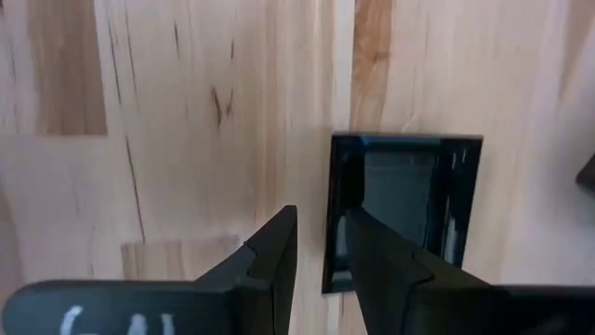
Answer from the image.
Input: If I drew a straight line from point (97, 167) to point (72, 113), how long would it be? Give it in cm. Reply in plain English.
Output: Approximately 1.9 cm.
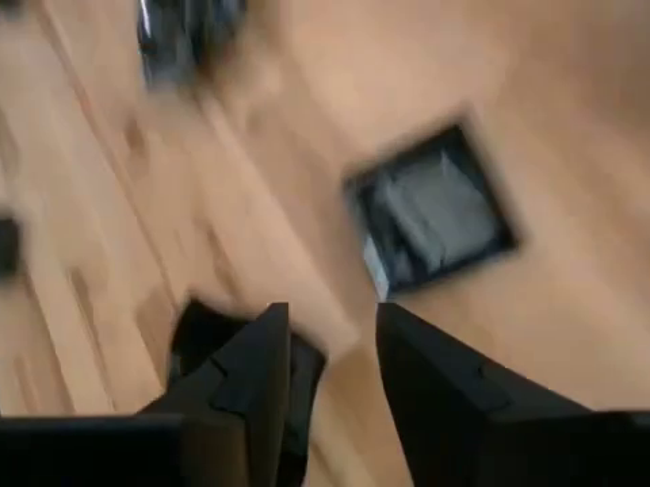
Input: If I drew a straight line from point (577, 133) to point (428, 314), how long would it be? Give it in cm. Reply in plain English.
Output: Approximately 9.4 cm.
